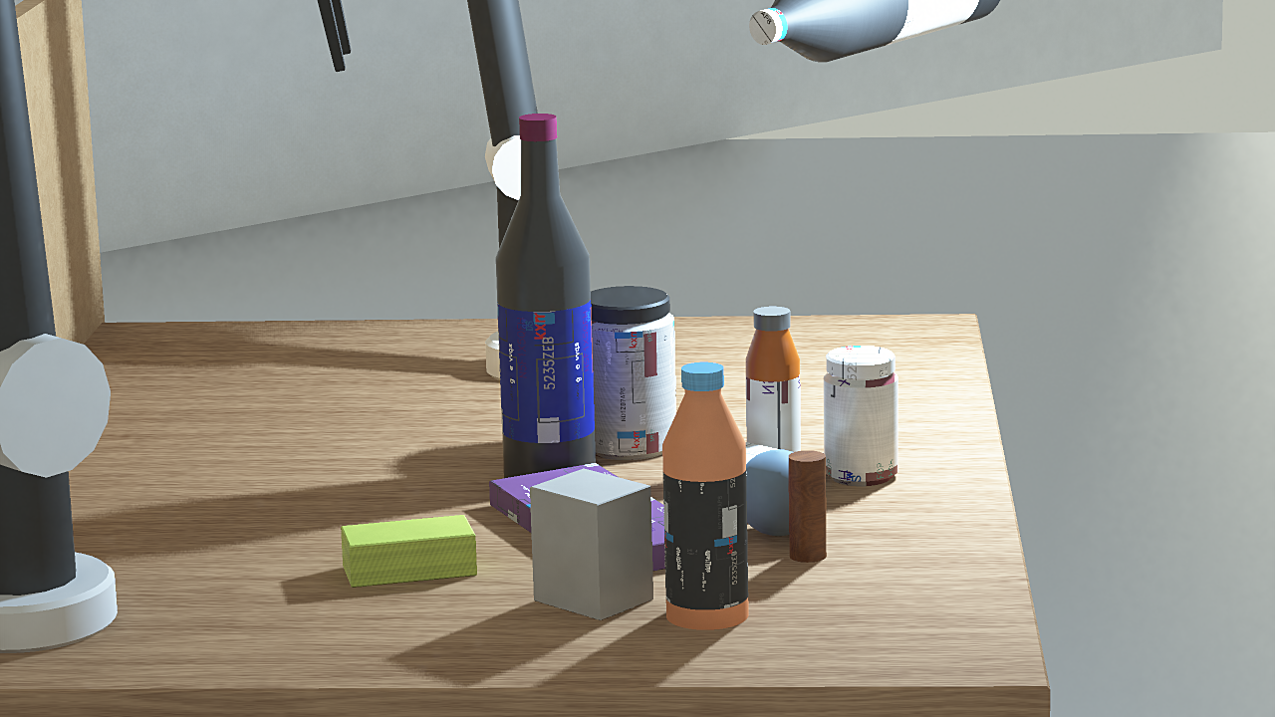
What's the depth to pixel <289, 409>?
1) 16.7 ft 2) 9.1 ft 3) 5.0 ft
2) 9.1 ft
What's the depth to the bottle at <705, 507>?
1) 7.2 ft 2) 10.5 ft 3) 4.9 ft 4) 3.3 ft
1) 7.2 ft
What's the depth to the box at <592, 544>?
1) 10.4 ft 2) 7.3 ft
2) 7.3 ft
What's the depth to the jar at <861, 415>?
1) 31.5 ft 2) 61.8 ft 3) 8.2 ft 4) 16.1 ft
3) 8.2 ft
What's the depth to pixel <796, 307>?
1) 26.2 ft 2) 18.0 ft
2) 18.0 ft
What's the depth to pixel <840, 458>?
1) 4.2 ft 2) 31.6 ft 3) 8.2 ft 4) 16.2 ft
3) 8.2 ft
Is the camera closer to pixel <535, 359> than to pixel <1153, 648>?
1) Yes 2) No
1) Yes
